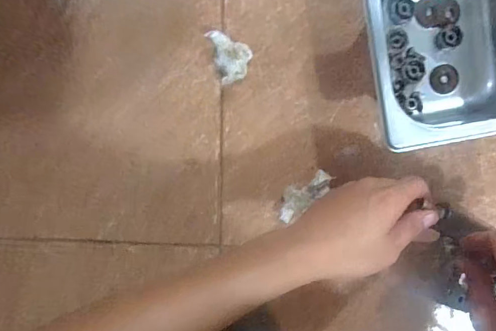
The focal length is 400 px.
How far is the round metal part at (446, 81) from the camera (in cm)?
41.1
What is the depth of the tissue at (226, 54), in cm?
39.3
